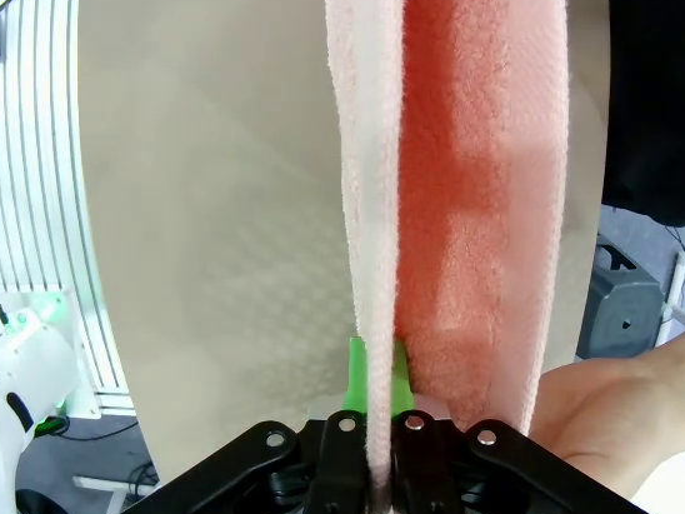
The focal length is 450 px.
> Depth-wise, point (x=320, y=25) or point (x=30, y=231): which comes first?
Point (x=320, y=25).
> How far into the scene is point (x=161, y=383), counting from the camera? (in m)
About 0.519 meters.
> Work out how far point (x=334, y=282) is from the camera's viewpoint. (in m)
About 0.492 meters.
